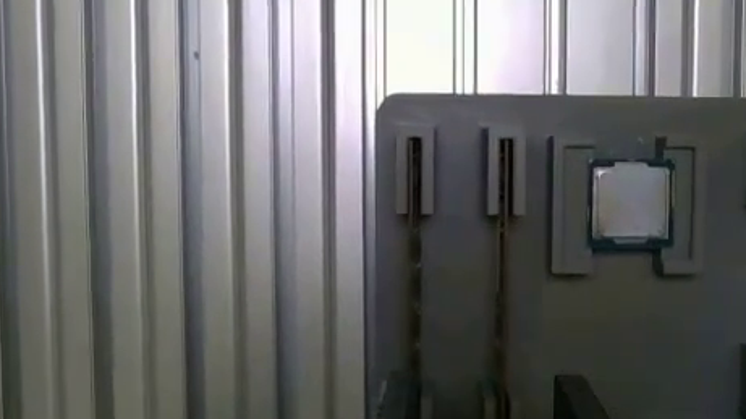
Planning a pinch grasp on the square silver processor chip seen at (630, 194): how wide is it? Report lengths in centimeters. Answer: Approx. 3.3 cm
